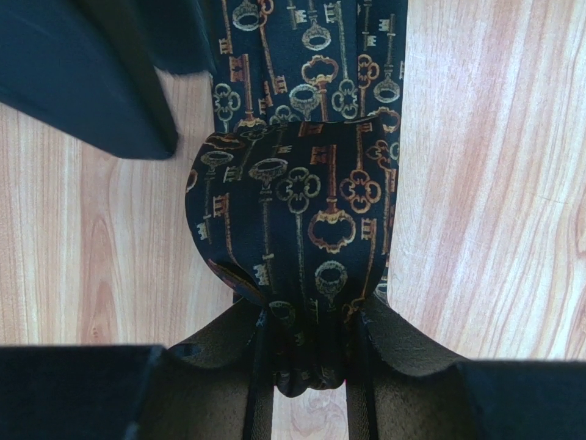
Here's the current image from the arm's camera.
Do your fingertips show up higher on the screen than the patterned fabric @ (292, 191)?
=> no
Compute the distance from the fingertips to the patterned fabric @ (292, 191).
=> 5.2 centimetres
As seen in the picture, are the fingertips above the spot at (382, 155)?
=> no
